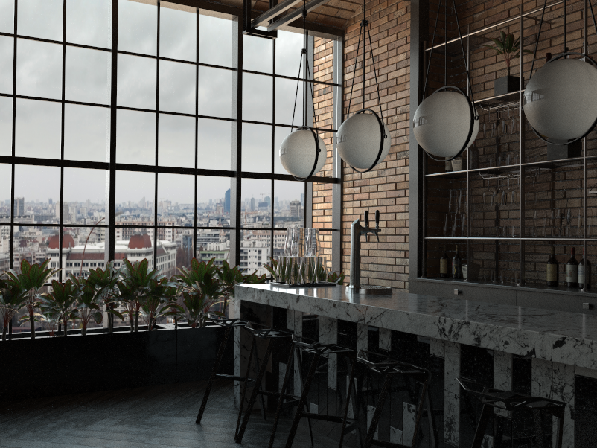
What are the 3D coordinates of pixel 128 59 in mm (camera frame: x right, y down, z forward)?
(-1549, -1495, 6042)

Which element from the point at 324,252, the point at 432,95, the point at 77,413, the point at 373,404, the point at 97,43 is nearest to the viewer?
the point at 432,95

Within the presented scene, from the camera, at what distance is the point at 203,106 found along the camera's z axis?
640cm

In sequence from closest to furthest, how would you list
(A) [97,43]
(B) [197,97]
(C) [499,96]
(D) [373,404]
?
(D) [373,404], (C) [499,96], (A) [97,43], (B) [197,97]

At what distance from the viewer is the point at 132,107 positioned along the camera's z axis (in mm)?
6056

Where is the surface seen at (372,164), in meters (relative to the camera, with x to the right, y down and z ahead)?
(0.45, -0.36, 4.00)

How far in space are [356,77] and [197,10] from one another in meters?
1.75

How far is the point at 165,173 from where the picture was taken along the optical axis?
244 inches

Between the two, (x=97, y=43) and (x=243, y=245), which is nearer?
(x=97, y=43)

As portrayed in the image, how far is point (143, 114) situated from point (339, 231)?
2381 millimetres

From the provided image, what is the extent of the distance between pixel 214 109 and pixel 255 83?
1.76 ft

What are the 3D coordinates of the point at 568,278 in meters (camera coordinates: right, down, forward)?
(1.99, 0.40, 4.84)

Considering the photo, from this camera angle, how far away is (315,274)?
4801 mm

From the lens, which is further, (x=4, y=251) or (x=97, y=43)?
(x=97, y=43)

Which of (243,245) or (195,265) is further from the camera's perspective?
(243,245)

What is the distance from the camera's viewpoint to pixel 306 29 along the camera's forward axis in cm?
690

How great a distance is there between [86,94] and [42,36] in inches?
23.0

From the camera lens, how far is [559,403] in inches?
86.3

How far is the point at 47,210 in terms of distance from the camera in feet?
18.6

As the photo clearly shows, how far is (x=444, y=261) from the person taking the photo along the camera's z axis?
597cm

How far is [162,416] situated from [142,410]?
232 mm

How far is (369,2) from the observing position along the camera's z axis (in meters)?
6.78

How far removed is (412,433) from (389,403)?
0.22 m
